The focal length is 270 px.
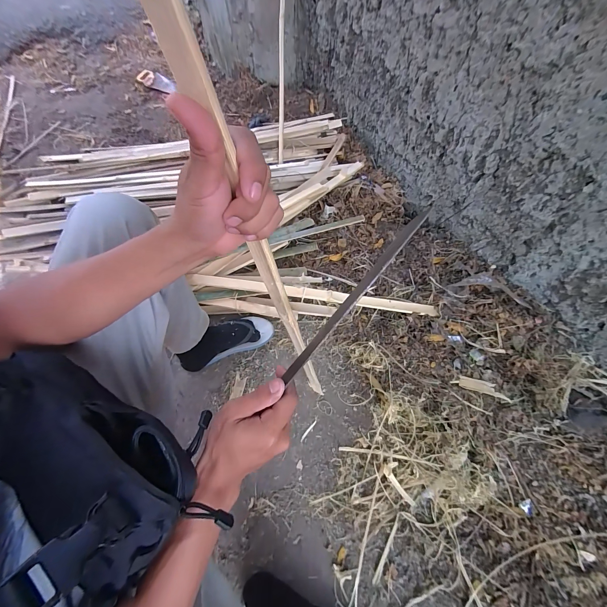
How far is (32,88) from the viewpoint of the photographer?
4.668 feet

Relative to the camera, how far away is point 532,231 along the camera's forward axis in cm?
68.9

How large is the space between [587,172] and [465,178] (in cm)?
26.9

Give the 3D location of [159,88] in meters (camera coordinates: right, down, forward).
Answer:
(-0.730, -1.090, 1.380)

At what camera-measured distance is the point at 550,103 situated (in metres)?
0.564

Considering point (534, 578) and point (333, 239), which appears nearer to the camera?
point (534, 578)

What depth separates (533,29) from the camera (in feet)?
1.751

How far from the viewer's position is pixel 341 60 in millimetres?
1021

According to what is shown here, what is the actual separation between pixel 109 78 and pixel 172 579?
2.166 meters

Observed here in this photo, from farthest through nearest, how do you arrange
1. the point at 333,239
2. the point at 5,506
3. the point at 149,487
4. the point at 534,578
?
the point at 333,239
the point at 534,578
the point at 5,506
the point at 149,487

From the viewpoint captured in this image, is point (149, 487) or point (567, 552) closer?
point (149, 487)

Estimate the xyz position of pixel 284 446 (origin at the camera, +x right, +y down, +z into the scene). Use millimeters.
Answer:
(-20, 148, 283)

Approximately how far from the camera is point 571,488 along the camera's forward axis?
23.03 inches

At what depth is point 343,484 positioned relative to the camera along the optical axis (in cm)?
63.4

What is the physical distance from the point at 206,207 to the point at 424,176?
92.6cm

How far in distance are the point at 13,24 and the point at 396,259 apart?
8.501ft

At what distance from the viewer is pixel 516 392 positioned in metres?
0.644

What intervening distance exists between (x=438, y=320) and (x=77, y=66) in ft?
7.428

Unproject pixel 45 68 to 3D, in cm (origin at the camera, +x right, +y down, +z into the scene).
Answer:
(-142.2, -129.6, 149.9)

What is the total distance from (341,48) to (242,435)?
51.10 inches

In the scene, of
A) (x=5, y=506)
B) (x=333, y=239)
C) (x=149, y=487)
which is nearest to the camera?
(x=149, y=487)

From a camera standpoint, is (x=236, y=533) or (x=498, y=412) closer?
(x=236, y=533)

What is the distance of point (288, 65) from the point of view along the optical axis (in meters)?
1.265
